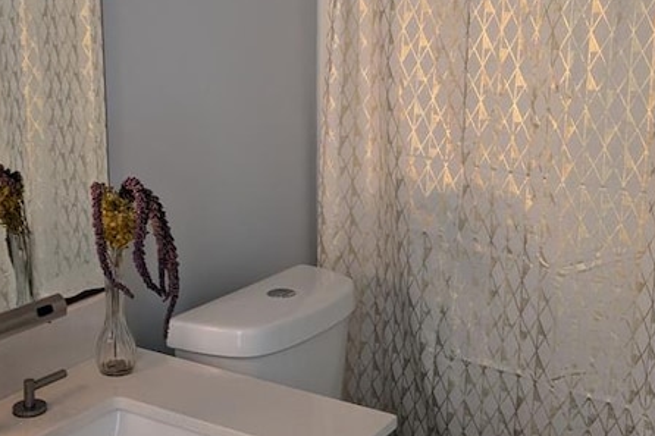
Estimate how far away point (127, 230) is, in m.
1.458
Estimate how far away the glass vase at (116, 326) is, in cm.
152.9
